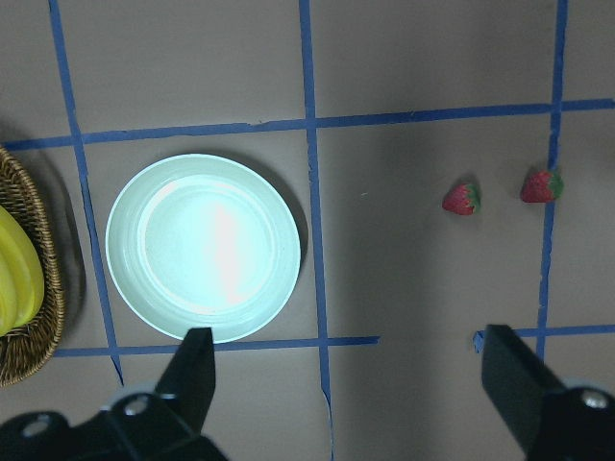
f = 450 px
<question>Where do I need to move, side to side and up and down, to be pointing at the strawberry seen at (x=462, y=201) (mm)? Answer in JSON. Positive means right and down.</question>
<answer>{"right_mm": 123, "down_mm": -9}</answer>
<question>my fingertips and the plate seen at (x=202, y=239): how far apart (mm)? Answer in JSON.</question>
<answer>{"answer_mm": 334}</answer>
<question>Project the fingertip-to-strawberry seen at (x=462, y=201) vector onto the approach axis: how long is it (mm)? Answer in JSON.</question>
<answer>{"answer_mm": 279}</answer>
